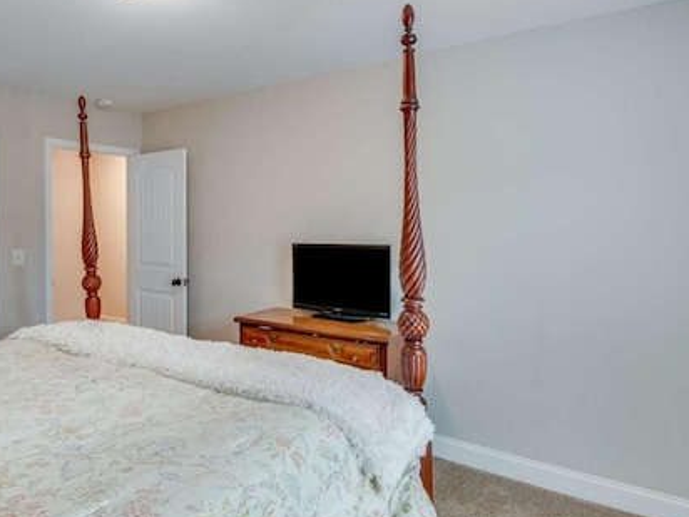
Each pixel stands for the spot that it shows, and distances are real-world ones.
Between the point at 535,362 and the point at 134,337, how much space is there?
2.06 meters

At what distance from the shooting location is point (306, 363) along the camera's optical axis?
1793 millimetres

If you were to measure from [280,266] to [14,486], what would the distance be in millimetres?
2793

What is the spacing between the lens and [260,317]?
10.9ft

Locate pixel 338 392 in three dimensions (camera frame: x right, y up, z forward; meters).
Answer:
(-0.02, -0.40, 1.54)

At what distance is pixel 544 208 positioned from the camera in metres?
2.75

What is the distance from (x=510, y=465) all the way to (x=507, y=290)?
0.96m

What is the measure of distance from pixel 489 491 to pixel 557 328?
3.02 feet

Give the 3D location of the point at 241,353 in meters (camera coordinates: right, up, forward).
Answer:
(-0.39, -0.36, 1.88)

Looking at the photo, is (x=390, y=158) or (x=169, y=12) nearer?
(x=169, y=12)

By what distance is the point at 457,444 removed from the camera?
3.08 meters

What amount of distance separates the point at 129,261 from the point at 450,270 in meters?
2.96

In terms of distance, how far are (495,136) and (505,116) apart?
0.39 feet

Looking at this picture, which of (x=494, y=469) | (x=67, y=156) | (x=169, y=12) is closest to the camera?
(x=169, y=12)

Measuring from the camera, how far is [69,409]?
139 centimetres

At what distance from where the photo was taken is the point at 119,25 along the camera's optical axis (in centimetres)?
247

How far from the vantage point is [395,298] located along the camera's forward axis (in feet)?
10.4

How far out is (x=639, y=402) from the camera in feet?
8.50

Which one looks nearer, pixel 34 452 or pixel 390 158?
pixel 34 452

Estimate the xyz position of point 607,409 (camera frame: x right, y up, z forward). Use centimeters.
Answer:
(130, -74, 266)

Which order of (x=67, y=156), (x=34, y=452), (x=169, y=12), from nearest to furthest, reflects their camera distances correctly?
(x=34, y=452), (x=169, y=12), (x=67, y=156)

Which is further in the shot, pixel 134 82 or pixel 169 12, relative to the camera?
pixel 134 82

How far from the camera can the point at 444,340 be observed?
10.1 feet
